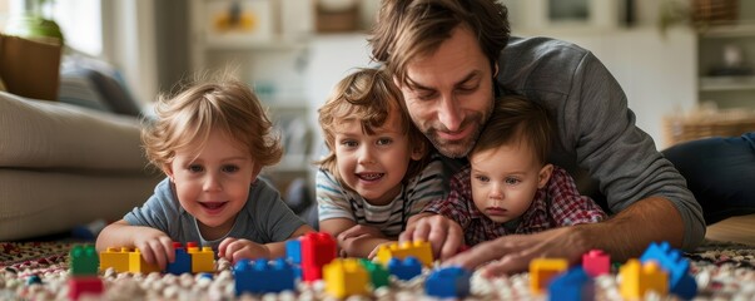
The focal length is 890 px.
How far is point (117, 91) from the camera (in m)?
3.299
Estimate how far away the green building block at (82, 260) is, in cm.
148.2
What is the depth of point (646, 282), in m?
1.110
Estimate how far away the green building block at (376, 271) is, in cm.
123.6
